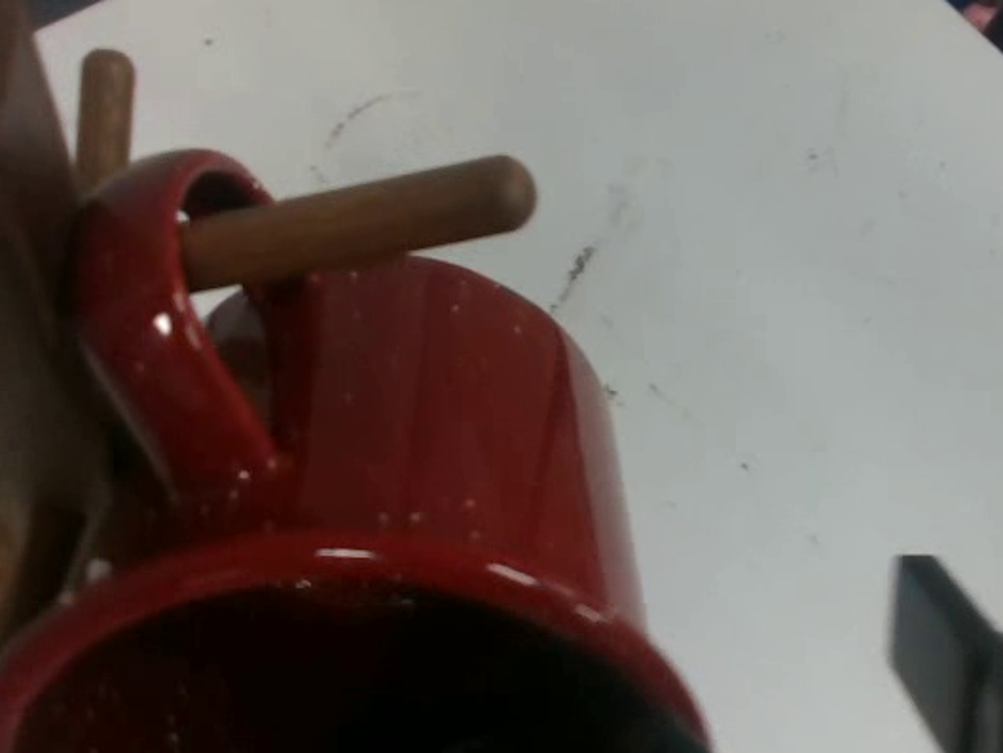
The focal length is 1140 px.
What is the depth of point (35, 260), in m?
0.130
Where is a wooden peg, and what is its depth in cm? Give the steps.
Location: (357, 219)
Endpoints: (184, 262), (535, 188)
Size in pixels = sqrt((535 - 184)^2 + (262 - 188)^2) = 359 px
True size ≈ 4.6 cm
Distance from the camera = focal length * true size / size in pixels = 1140 * 4.6 / 359 = 14.6 cm
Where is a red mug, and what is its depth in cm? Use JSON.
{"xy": [421, 448], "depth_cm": 15.8}
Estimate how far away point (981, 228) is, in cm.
55.3
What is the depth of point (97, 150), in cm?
20.7
